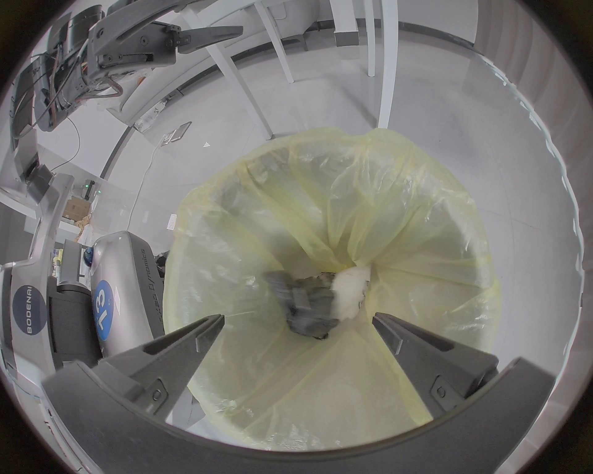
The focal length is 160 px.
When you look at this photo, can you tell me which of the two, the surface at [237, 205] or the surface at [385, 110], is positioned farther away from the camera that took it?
surface at [385, 110]
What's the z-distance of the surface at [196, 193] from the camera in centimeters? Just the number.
12.2
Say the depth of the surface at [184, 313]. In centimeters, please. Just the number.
10.7
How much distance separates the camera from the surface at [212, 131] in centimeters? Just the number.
57.5
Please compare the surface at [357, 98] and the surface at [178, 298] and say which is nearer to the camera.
surface at [178, 298]
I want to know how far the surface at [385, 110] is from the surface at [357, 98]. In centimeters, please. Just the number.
20.2
